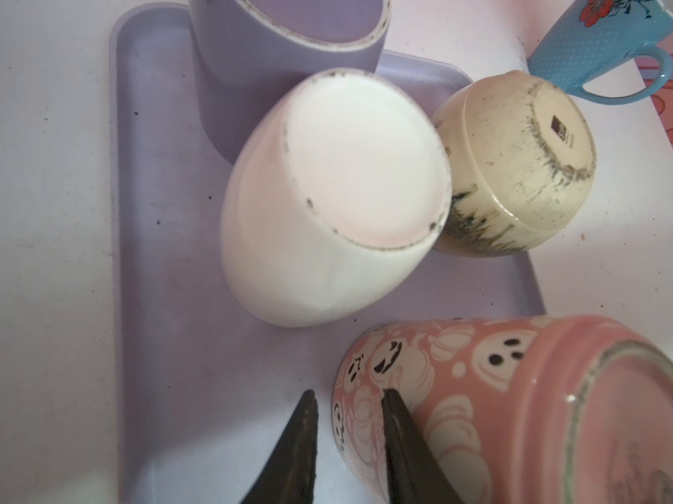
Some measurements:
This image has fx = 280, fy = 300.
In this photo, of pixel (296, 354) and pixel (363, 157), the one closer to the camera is pixel (363, 157).
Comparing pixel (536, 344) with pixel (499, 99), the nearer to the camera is pixel (536, 344).
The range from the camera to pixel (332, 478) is 14.9 cm.
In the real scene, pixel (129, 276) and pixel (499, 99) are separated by 19.8 cm, point to point.
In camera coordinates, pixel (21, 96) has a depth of 14.3 cm.
